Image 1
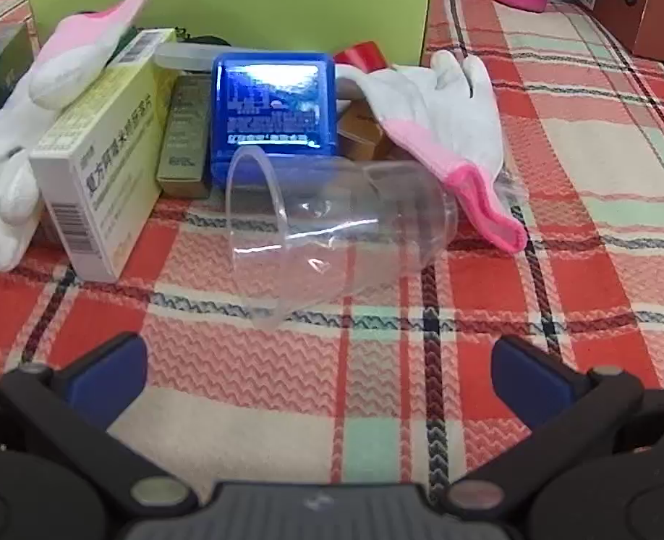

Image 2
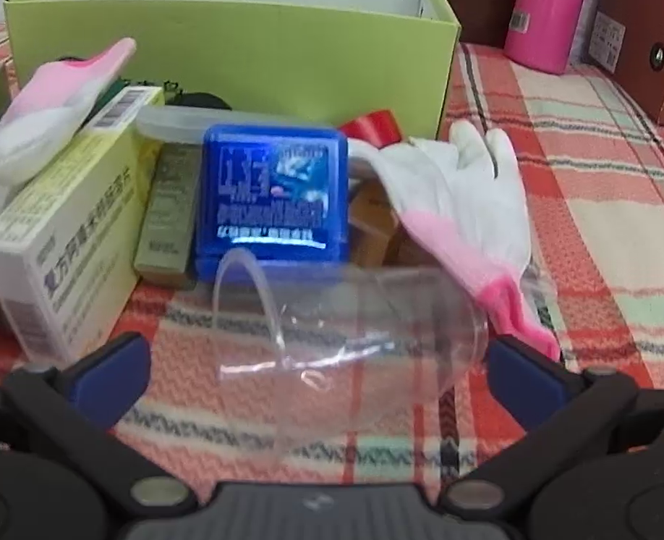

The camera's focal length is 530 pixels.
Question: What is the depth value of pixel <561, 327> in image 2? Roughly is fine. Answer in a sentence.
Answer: From the lens, pixel <561, 327> in image 2 is about 9 inches away.

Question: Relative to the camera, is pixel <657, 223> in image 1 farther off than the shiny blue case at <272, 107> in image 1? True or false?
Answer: True

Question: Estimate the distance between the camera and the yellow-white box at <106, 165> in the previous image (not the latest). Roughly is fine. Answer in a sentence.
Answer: The yellow-white box at <106, 165> in the previous image (not the latest) is at a depth of 8 inches.

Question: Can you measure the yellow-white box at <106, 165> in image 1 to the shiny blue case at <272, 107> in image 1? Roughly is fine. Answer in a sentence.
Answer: The yellow-white box at <106, 165> in image 1 and the shiny blue case at <272, 107> in image 1 are 3 inches apart.

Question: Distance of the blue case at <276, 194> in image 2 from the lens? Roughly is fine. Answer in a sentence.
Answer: The blue case at <276, 194> in image 2 sits 7 inches from the camera.

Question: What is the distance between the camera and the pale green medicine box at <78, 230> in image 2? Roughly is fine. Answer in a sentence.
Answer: The pale green medicine box at <78, 230> in image 2 is at a depth of 6 inches.

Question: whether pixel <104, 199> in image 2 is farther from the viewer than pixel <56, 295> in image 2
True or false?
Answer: True

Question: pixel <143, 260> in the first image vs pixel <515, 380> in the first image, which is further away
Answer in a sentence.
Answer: Of pixel <143, 260> in the first image and pixel <515, 380> in the first image, the more distant from the viewpoint is pixel <143, 260> in the first image.

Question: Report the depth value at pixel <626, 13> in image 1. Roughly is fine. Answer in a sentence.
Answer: From the lens, pixel <626, 13> in image 1 is about 16 inches away.

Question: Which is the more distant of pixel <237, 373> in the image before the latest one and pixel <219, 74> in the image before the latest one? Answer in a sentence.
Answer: Between pixel <237, 373> in the image before the latest one and pixel <219, 74> in the image before the latest one, the more distant from the lens is pixel <219, 74> in the image before the latest one.

